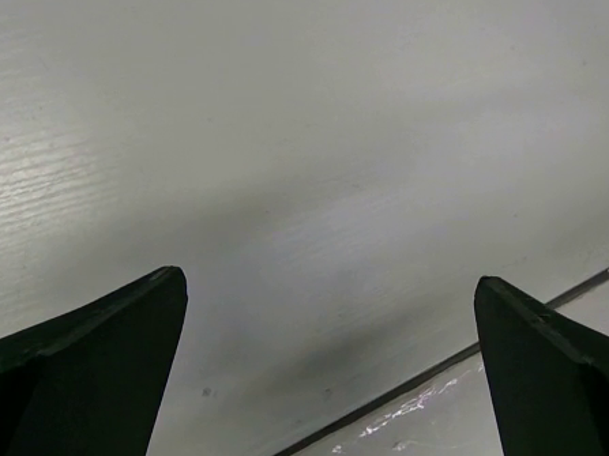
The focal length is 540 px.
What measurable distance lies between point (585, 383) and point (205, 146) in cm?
20.6

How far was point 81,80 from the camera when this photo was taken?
234mm

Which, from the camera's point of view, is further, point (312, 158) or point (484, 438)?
point (484, 438)

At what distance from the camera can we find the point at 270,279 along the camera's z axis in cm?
26.4

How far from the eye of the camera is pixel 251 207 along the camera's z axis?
0.854ft

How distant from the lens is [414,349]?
29.3 cm

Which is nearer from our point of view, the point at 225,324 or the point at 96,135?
the point at 96,135

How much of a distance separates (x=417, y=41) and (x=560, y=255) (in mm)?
163

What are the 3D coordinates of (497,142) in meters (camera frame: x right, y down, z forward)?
(0.116, -0.051, 0.311)

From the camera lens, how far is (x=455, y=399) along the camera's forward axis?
300mm

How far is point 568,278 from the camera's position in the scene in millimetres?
333

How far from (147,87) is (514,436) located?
0.672 ft

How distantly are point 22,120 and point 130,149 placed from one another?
0.139 feet

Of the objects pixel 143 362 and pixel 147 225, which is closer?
pixel 143 362

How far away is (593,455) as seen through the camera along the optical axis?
74mm

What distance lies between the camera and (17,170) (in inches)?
8.92

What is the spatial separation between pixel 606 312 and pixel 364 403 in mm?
182

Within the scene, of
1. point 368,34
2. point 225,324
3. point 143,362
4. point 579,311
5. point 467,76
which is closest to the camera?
point 143,362

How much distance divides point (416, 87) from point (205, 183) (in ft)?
0.417

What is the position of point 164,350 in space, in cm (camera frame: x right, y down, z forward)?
(-3.6, 3.2, 14.1)

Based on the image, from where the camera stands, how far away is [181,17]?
0.248 m

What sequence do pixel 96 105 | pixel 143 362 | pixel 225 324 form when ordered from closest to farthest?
pixel 143 362, pixel 96 105, pixel 225 324

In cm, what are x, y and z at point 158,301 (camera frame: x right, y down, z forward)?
(-3.6, 1.8, 13.6)
